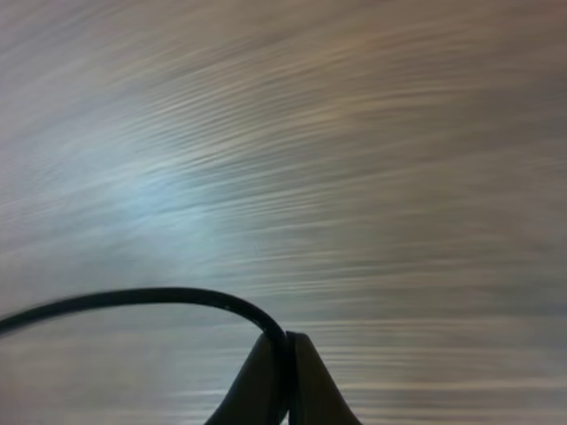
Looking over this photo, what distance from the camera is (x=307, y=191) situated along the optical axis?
0.183 m

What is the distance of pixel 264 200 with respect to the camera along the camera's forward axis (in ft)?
0.628

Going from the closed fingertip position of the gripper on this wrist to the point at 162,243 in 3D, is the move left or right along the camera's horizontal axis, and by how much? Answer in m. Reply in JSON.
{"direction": "left", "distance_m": 0.068}

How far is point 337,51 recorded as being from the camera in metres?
0.176

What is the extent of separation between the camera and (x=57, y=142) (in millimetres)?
239

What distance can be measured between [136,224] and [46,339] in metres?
0.108

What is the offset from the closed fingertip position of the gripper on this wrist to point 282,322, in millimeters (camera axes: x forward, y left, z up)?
(96, 1, -20)

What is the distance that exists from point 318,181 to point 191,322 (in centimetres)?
10.4

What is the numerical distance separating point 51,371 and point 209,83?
21.1cm

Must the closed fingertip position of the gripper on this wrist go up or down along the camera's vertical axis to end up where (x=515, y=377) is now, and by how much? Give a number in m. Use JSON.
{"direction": "down", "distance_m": 0.033}

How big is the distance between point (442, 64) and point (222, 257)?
0.451 ft

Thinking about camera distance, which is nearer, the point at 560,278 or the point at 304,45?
the point at 560,278

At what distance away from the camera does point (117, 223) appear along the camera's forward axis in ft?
0.738

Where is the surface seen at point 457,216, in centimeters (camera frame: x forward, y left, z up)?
(16.1, -7.4, -0.2)

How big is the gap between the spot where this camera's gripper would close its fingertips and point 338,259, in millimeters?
89

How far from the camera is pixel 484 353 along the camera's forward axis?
159 millimetres

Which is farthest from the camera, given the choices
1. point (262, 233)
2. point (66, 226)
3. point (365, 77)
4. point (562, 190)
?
point (66, 226)

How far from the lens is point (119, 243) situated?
22.5 cm

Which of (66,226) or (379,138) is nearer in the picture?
(379,138)

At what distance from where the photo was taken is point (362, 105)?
0.173m

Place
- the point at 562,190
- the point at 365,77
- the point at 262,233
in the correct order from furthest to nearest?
the point at 262,233 > the point at 365,77 > the point at 562,190

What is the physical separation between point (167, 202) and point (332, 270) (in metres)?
0.099

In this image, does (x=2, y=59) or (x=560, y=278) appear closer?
(x=560, y=278)

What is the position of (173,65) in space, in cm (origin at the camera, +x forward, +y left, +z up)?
(20.7, 6.0, 8.0)

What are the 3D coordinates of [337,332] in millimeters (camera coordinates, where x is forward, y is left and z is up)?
(181, -25, -57)

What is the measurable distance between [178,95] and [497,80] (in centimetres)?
15.3

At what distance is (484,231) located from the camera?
157mm
